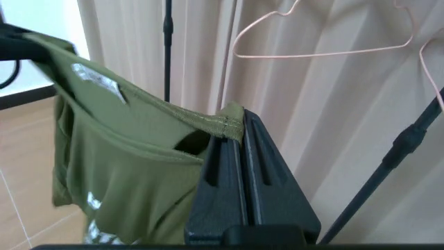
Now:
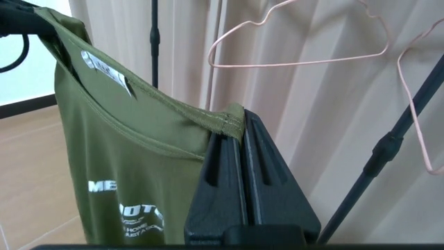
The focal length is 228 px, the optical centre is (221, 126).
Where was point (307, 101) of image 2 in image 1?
[323, 93]
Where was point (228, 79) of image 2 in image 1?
[242, 70]
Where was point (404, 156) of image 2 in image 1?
[421, 149]
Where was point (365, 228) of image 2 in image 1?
[376, 220]
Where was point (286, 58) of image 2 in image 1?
[302, 50]
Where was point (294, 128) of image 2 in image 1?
[308, 120]
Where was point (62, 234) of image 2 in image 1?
[75, 222]
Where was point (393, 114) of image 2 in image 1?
[411, 106]
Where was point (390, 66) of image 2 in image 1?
[411, 58]
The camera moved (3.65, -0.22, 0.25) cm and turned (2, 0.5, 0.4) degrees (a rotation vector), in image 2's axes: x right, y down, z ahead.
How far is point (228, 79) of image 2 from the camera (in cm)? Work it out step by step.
In image 1: (242, 70)
Lens distortion: small
Corrected for the turn = (242, 70) rotated by (-2, -0.5, -0.4) degrees = (239, 78)
Disparity in x = 239 − 228 = 11 px
Pixels from centre = 239 − 221 = 18 px
Depth = (focal length × move right − pixels from centre × move ahead) / disparity = (228 × 3.65 − 18 × 0.25) / 11 = (832.2 − 4.5) / 11 = 827.7 / 11 = 75.2 cm
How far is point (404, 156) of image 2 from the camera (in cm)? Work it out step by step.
In image 1: (421, 149)
Lens distortion: small
Corrected for the turn = (421, 149) rotated by (-2, -0.5, -0.4) degrees = (418, 155)
Disparity in x = 418 − 404 = 14 px
Pixels from centre = 418 − 221 = 197 px
Depth = (focal length × move right − pixels from centre × move ahead) / disparity = (228 × 3.65 − 197 × 0.25) / 14 = (832.2 − 49.25) / 14 = 782.95 / 14 = 55.9 cm
